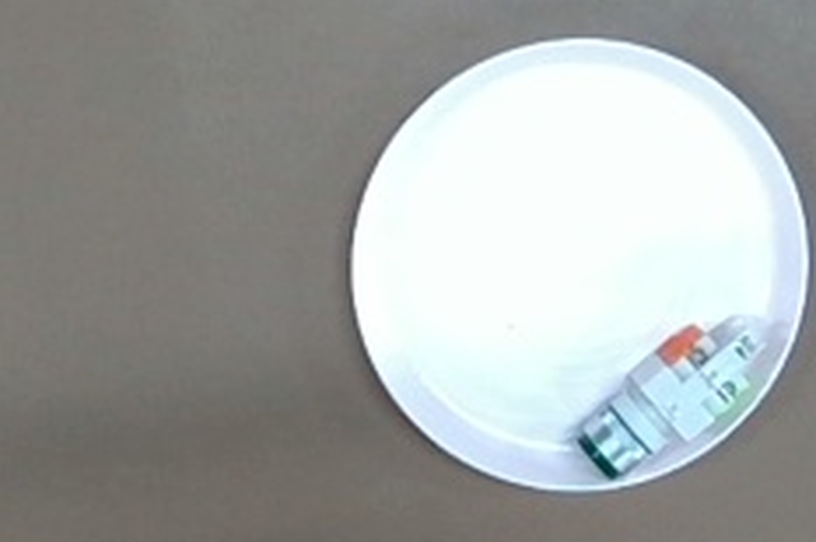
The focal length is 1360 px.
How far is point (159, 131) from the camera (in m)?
0.571
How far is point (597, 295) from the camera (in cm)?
56.6
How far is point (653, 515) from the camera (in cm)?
58.2
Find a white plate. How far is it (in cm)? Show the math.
Position in the image: (579, 204)
Edge pixels: (442, 447), (717, 80)
Span in pixels = sqrt((717 - 442)^2 + (447 - 80)^2) = 459 px
True span ≈ 18.6 cm
Depth = focal length * true span / span in pixels = 1360 * 18.6 / 459 = 55.1 cm
